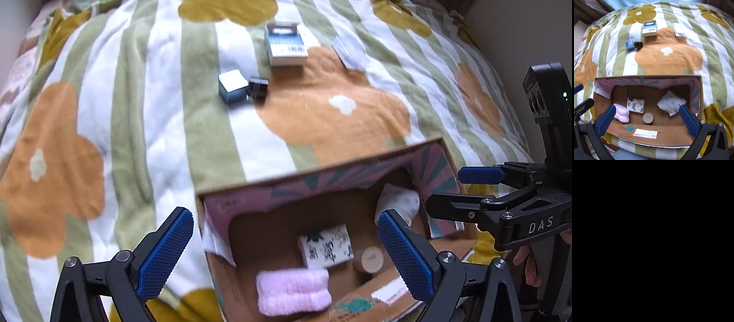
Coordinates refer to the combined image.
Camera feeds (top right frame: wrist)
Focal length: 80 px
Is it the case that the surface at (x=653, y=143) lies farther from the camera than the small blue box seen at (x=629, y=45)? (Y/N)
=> N
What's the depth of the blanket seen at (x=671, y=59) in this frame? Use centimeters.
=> 25.8
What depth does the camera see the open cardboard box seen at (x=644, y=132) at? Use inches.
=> 6.9
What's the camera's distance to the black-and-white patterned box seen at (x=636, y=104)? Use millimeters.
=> 237
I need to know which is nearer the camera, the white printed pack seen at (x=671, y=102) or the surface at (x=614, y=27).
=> white printed pack seen at (x=671, y=102)
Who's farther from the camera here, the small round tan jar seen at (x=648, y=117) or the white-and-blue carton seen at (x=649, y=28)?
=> white-and-blue carton
